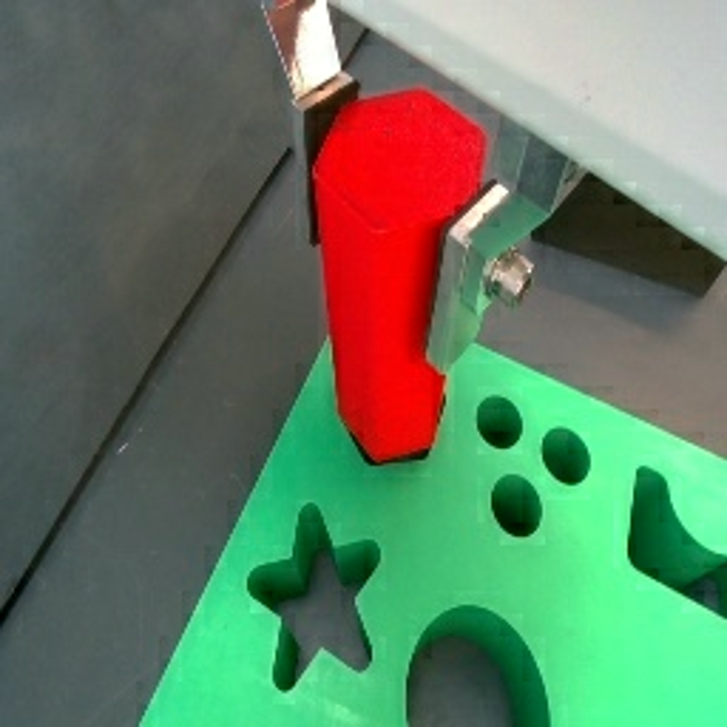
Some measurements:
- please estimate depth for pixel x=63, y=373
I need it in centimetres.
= 25.6
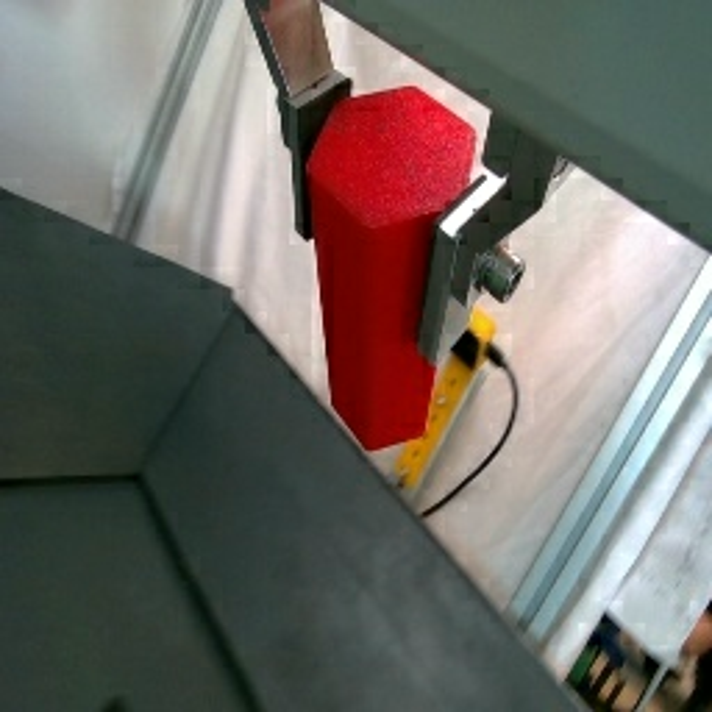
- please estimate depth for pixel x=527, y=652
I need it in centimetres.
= 39.3
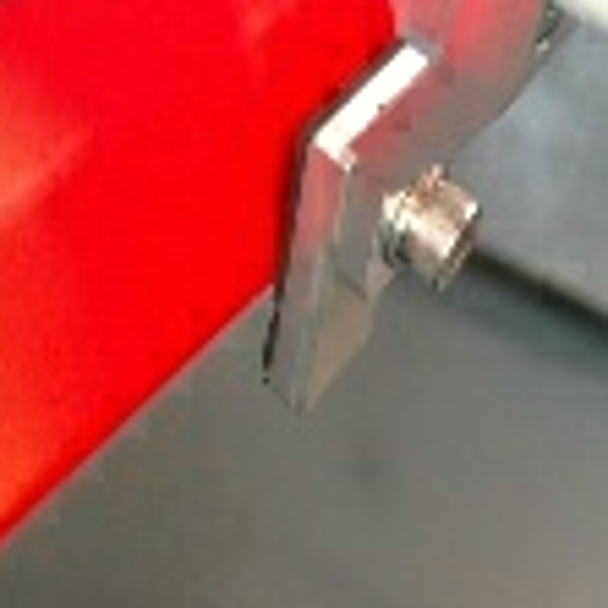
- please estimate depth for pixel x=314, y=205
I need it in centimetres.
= 12.0
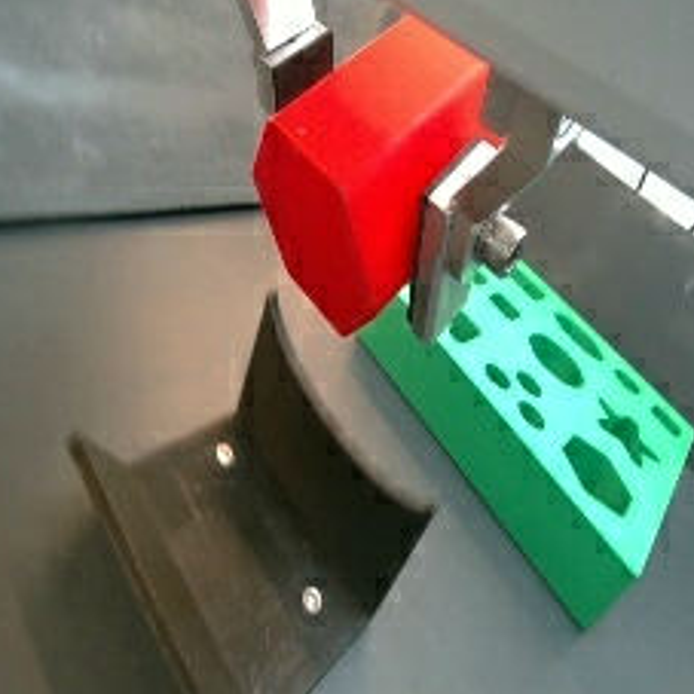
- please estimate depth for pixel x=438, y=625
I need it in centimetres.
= 26.8
